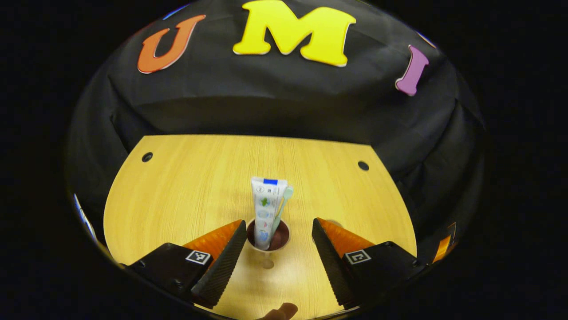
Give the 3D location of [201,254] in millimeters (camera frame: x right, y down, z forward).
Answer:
(-52, 66, 62)

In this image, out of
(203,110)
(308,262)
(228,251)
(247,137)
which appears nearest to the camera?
(228,251)

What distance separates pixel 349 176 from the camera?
0.435 m

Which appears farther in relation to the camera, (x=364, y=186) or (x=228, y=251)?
(x=364, y=186)

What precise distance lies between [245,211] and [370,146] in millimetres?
617

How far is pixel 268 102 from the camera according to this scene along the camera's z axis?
390 millimetres

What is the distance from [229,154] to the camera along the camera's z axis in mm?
424

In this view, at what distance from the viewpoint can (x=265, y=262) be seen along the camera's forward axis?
220mm

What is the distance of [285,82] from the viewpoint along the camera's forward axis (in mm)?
344

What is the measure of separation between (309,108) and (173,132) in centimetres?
52.4

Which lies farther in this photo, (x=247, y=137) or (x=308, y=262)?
(x=247, y=137)

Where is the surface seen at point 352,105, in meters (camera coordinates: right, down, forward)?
(0.242, -0.228, 0.407)

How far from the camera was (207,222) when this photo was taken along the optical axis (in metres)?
0.259

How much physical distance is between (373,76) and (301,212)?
0.522m

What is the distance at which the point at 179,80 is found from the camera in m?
0.275

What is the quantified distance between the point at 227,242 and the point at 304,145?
1.517 feet

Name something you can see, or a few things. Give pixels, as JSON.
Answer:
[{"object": "dark-lined cup", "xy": [280, 236]}]

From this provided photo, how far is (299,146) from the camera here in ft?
1.647
